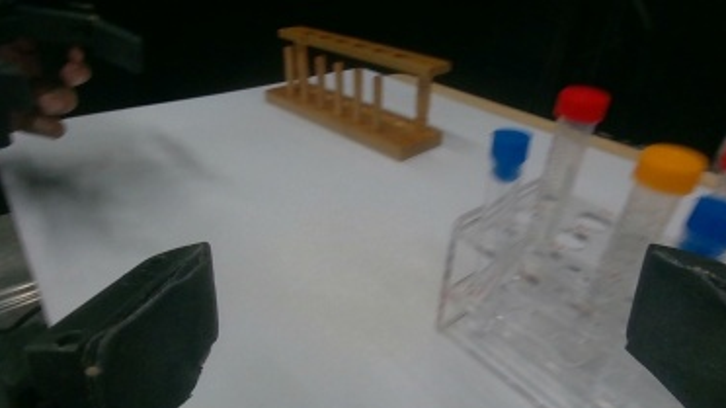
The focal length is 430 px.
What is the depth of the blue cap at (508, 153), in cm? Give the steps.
Actual span ≈ 2.2 cm
Edge pixels: (505, 181), (512, 128)
Apparent span = √((512 − 505)² + (181 − 128)²) = 53 px
Depth = focal length × actual span / apparent span = 430 × 2.2 / 53 = 17.8 cm
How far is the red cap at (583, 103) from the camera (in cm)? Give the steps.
Actual span ≈ 2.1 cm
Edge pixels: (559, 97), (606, 109)
Apparent span = √((606 − 559)² + (109 − 97)²) = 49 px
Depth = focal length × actual span / apparent span = 430 × 2.1 / 49 = 18.4 cm
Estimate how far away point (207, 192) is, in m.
0.358
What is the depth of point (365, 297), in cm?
26.2
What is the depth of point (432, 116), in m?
0.530
